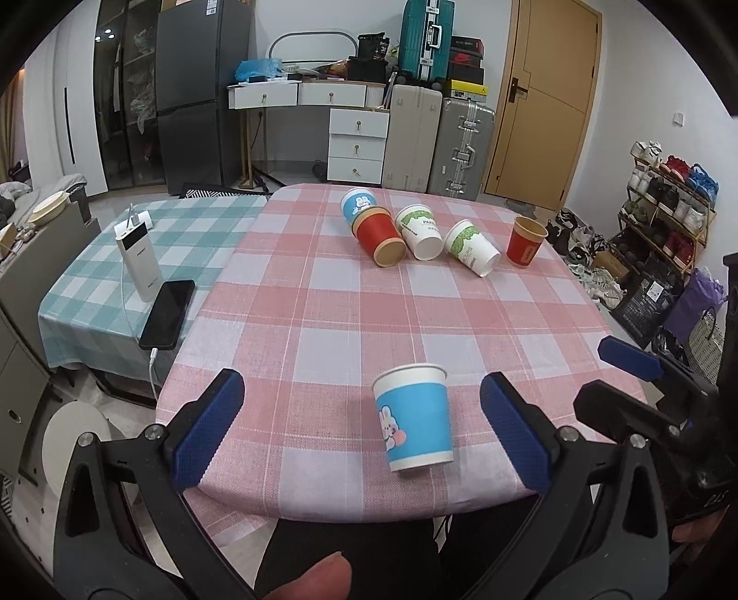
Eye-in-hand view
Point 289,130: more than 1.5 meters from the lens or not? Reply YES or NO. YES
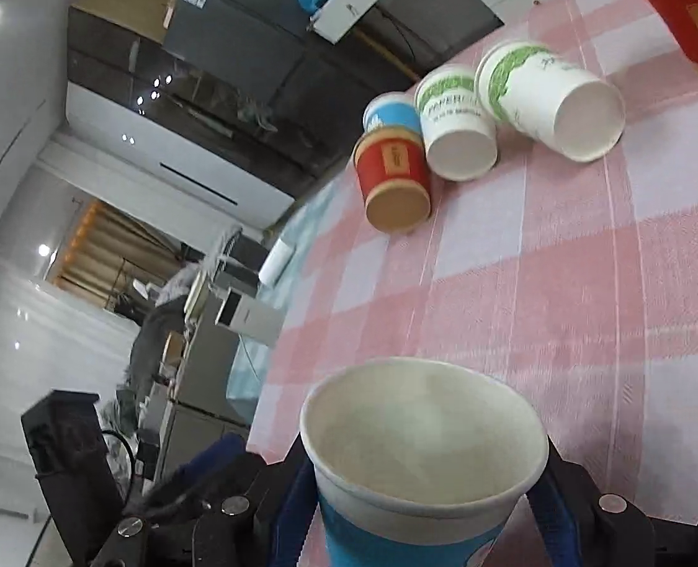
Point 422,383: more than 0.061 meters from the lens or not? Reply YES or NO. YES
